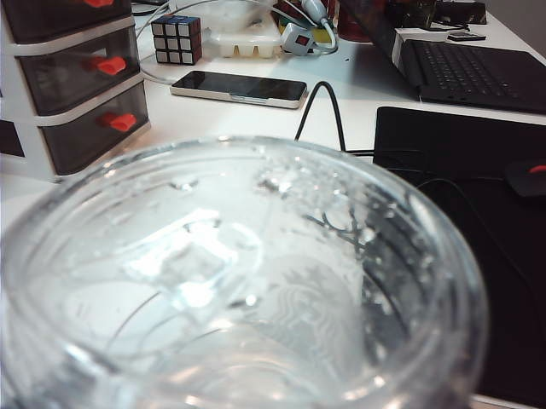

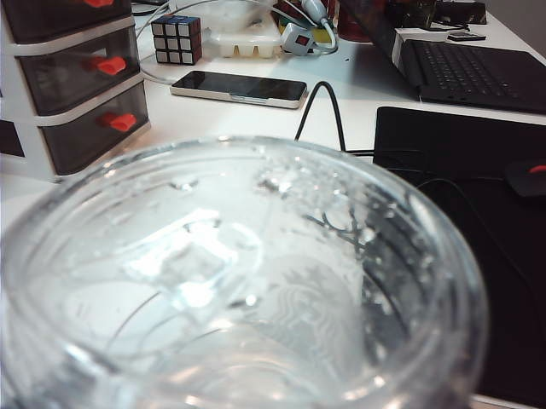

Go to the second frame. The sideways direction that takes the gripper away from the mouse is left.
